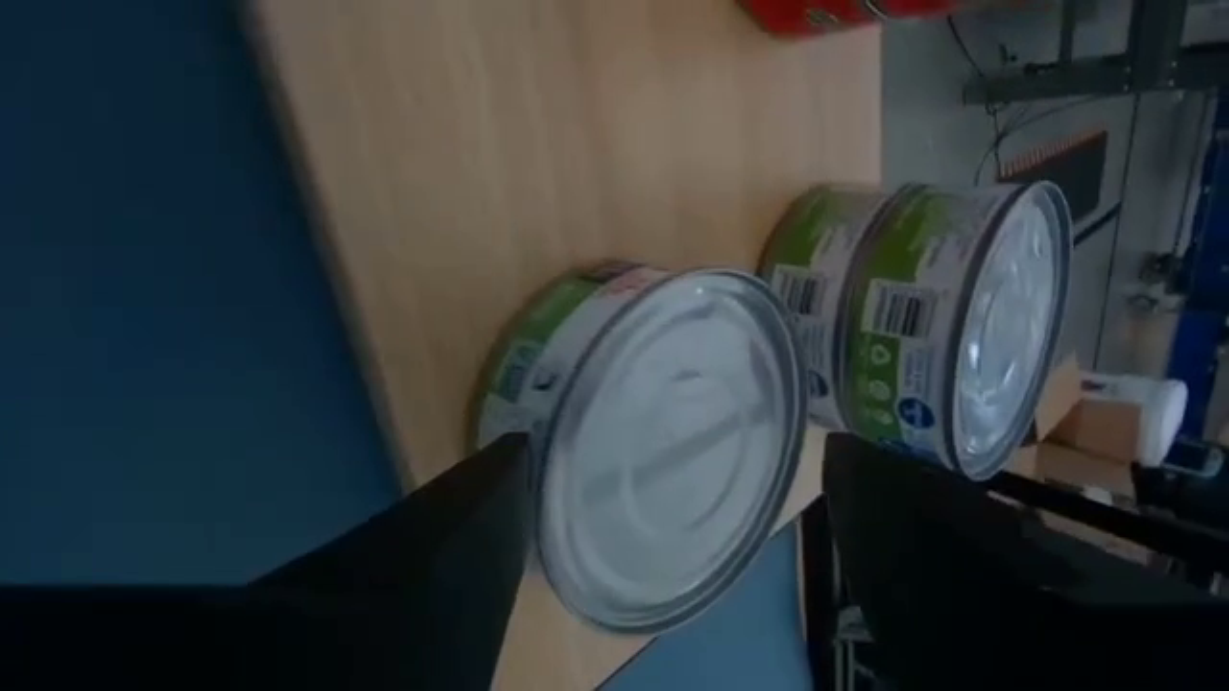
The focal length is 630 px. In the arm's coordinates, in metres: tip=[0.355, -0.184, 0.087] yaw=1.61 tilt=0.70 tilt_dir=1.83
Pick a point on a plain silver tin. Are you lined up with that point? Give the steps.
Plain silver tin: pixel (653, 442)
Where the gripper would land if lowered straight down: (623, 429)
Error right in the picture: about 0.008 m
Error up in the picture: about -0.004 m
Picture right, in the arm's axes = (cos(yaw), sin(yaw)) = (cos(1.61), sin(1.61)) = (-0.039, 0.999)
Picture up, in the arm's axes = (-sin(yaw), cos(yaw)) = (-0.999, -0.039)
Move = error right * picture right + error up * picture up = 0.008 * (-0.039, 0.999) + (-0.004) * (-0.999, -0.039) = (0.004, 0.008) m
Target = tip + move = (0.355, -0.184) + (0.004, 0.008) = (0.359, -0.176) m
Length of the move = sqrt(0.004^2 + 0.008^2) = 0.009 m
Lined up (within 0.02 m)? 0.009 < 0.02, so yes
